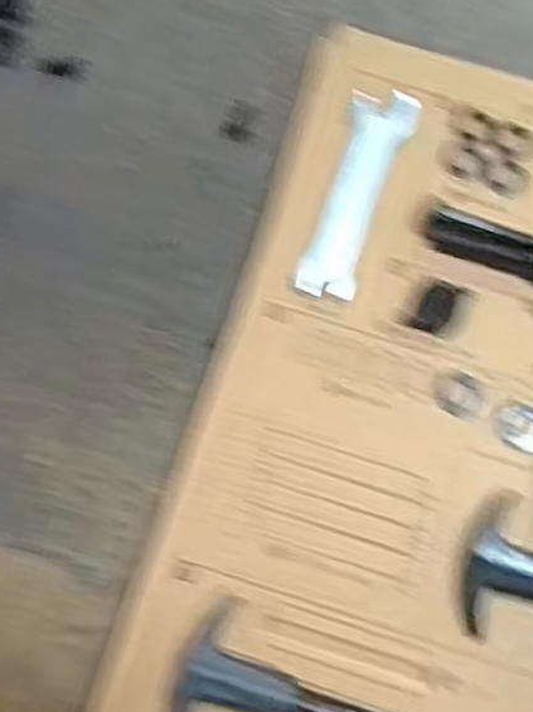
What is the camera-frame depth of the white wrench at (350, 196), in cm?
39.6
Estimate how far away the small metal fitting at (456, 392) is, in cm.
36.8
